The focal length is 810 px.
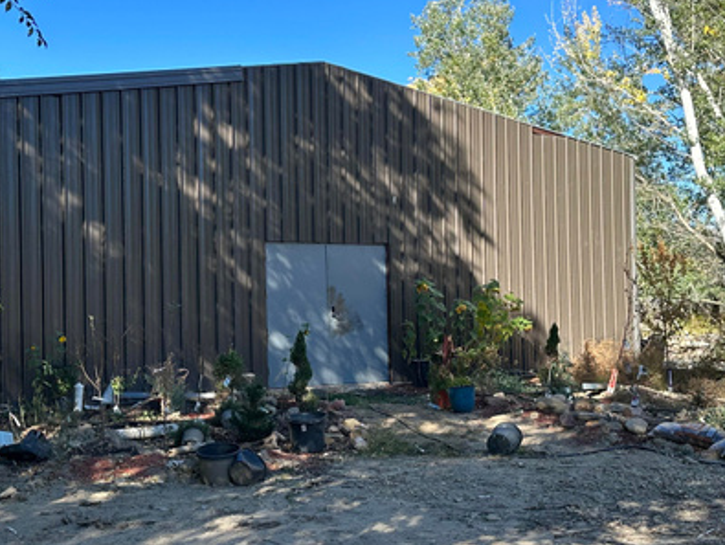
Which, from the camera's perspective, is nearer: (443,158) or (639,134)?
(443,158)

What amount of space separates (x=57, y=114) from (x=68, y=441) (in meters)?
4.19

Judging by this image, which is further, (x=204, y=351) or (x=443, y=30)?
(x=443, y=30)

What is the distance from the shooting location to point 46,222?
31.7ft

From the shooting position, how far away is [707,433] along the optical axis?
802 cm

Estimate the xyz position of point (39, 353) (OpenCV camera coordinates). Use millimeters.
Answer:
(-3884, 971, 9433)

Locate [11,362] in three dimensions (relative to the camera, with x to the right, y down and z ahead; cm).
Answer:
(-418, 107, 932)

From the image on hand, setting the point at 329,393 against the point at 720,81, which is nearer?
the point at 329,393

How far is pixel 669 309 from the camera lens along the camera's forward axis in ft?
42.2

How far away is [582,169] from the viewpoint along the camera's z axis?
47.2 ft

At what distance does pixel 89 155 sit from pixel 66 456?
4136mm

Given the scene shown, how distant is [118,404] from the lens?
30.2 feet

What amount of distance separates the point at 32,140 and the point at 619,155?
1005 centimetres

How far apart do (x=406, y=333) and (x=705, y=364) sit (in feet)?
15.6

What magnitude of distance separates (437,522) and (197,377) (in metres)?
5.73

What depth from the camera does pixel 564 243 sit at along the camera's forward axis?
46.2 ft

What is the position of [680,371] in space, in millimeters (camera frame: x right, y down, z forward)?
(5090, 1601, 13373)

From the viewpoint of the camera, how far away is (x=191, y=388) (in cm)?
1044

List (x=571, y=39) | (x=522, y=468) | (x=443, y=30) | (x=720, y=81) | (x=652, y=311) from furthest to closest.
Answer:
(x=443, y=30), (x=571, y=39), (x=720, y=81), (x=652, y=311), (x=522, y=468)

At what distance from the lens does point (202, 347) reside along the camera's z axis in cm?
1060

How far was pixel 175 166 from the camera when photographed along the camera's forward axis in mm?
10581

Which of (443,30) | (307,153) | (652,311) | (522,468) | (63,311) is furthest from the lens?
(443,30)

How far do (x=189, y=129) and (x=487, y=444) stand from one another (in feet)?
18.7
